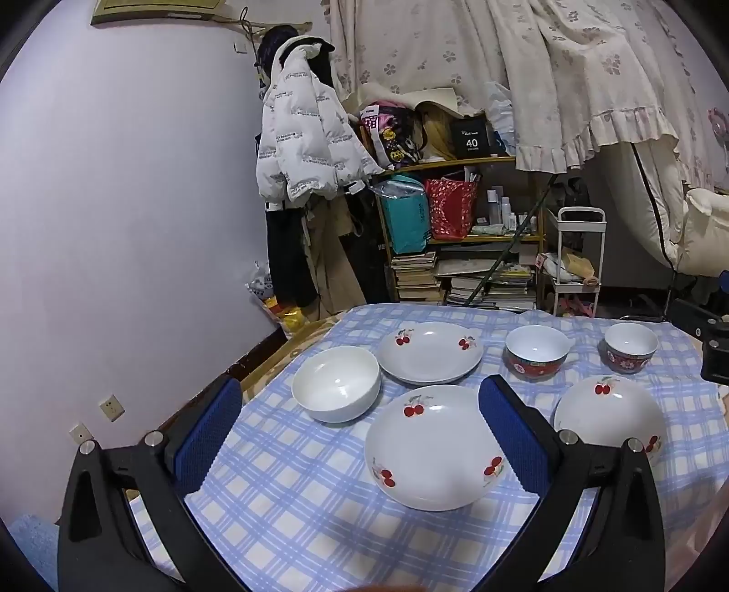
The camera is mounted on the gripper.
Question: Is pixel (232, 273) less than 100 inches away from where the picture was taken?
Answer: Yes.

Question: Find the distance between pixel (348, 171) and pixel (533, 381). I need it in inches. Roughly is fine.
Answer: 36 inches.

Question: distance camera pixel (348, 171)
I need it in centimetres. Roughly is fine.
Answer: 99 centimetres.

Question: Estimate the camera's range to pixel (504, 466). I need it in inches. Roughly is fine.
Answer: 10 inches.

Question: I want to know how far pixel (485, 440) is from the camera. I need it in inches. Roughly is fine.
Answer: 12 inches.

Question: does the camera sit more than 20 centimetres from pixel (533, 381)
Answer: Yes.

